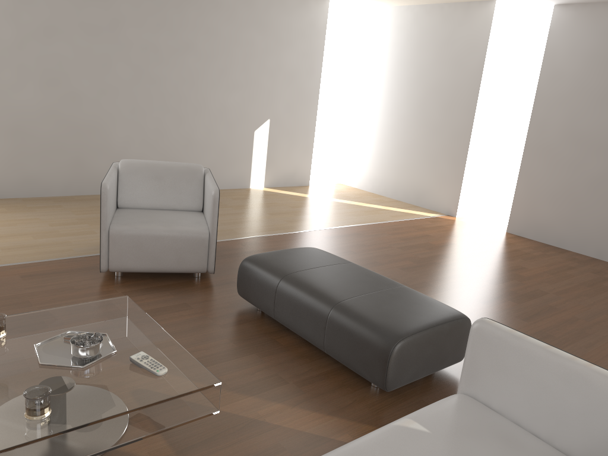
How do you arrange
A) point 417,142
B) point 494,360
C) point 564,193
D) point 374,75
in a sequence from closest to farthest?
1. point 494,360
2. point 564,193
3. point 417,142
4. point 374,75

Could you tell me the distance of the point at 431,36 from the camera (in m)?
6.78

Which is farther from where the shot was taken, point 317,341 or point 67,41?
point 67,41

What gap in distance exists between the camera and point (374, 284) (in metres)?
2.98

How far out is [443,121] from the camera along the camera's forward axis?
675 centimetres

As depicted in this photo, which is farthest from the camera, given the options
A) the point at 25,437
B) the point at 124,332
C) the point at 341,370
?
the point at 341,370

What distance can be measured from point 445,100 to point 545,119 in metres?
1.34

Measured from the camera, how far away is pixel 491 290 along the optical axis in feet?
13.6

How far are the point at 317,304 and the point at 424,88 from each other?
499 cm

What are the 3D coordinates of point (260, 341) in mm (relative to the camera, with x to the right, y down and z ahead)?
(-239, 628, 2922)

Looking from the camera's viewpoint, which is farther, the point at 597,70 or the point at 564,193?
the point at 564,193

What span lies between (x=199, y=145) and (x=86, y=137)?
135 centimetres

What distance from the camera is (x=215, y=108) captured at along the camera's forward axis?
6493 millimetres

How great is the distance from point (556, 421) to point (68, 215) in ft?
14.8

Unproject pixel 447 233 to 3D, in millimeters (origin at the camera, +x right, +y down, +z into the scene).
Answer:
(1594, 62, 5829)

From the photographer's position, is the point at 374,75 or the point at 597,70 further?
the point at 374,75

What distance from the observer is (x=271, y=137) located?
281 inches

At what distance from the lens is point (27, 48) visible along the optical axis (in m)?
5.05

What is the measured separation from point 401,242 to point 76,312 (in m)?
3.52

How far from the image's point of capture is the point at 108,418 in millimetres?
1678

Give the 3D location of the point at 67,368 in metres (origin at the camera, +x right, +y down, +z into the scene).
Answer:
(-0.86, 0.51, 1.92)

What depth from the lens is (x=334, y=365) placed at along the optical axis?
108 inches

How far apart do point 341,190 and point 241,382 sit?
5451mm
